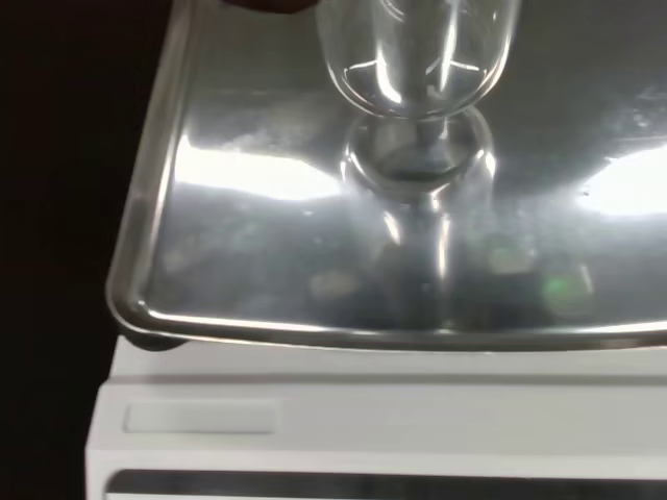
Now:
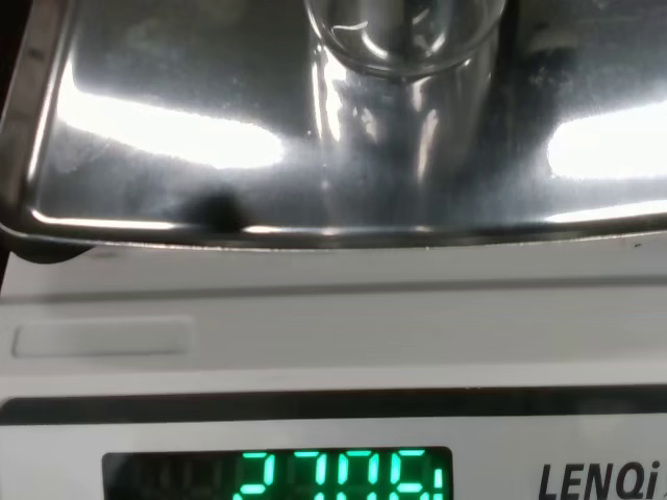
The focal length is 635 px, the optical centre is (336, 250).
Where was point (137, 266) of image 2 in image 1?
[228, 352]
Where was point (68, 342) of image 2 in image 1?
[170, 420]
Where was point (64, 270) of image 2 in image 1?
[167, 354]
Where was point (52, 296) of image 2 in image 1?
[157, 378]
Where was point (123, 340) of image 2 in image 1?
[217, 420]
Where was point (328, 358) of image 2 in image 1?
[396, 445]
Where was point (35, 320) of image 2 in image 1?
[143, 399]
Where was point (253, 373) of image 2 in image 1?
[329, 455]
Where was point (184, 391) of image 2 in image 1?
[269, 469]
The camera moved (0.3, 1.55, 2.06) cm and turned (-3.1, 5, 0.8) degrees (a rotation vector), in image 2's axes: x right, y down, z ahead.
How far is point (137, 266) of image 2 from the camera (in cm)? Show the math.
Same point in image 1: (228, 352)
Lens distortion: small
Corrected for the turn = (228, 352) rotated by (3.1, -5, -0.8) degrees = (172, 320)
Disparity in y = 320 - 266 = 54 px
Pixels from centre = 320 - 250 = 70 px
Depth = (focal length * move down - pixels from centre * move ahead) / disparity = (635 * 1.55 - 70 * 2.06) / 54 = (984.25 - 144.2) / 54 = 840.05 / 54 = 15.6 cm
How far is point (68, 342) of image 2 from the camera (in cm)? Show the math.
Same point in image 1: (170, 420)
Lens distortion: small
Corrected for the turn = (170, 420) rotated by (3.1, -5, -0.8) degrees = (114, 390)
Disparity in y = 390 - 342 = 48 px
Pixels from centre = 390 - 250 = 140 px
Depth = (focal length * move down - pixels from centre * move ahead) / disparity = (635 * 1.55 - 140 * 2.06) / 48 = (984.25 - 288.4) / 48 = 695.85 / 48 = 14.5 cm
